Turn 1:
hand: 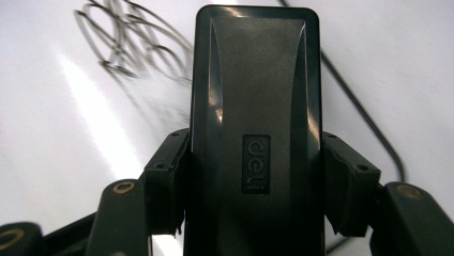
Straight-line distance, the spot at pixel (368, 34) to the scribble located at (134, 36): 5 in.
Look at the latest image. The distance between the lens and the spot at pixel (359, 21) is 5 in.
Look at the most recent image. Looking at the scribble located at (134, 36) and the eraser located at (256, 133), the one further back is the scribble.
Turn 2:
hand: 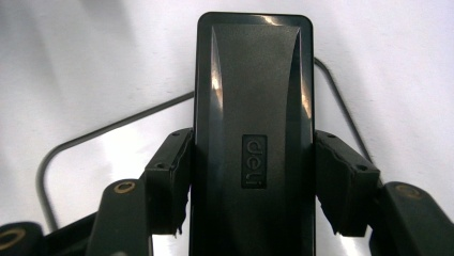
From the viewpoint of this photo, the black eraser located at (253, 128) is 3 in away.
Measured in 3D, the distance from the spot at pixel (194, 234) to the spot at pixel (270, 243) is 1 in.
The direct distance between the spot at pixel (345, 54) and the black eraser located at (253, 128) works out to 4 in.
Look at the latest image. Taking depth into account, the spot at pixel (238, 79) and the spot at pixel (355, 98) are 3 in apart.
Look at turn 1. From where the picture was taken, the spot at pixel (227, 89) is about 3 in away.
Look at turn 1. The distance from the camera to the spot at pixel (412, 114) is 5 in.
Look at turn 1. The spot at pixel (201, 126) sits 3 in from the camera.
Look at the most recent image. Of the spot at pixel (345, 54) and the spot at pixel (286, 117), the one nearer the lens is the spot at pixel (286, 117).
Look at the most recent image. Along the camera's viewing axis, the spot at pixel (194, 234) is 3 in out.
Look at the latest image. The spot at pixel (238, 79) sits 3 in from the camera.
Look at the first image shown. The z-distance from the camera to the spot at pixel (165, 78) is 5 in.
